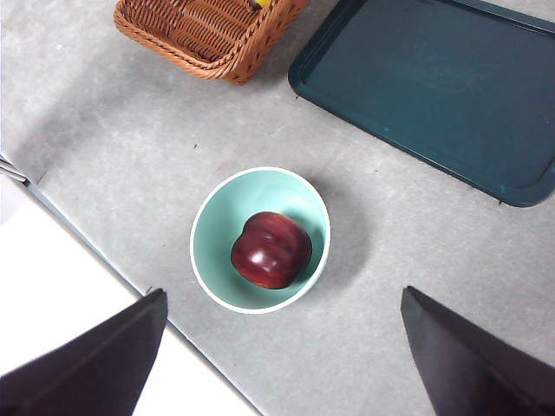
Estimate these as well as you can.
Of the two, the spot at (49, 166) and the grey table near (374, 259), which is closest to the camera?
grey table near (374, 259)

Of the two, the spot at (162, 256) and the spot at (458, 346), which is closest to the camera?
spot at (458, 346)

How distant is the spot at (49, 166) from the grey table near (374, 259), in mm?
404

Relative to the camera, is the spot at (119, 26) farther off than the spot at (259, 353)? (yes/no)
Yes.

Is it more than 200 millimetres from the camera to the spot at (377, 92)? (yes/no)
Yes.

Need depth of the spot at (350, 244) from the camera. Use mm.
343

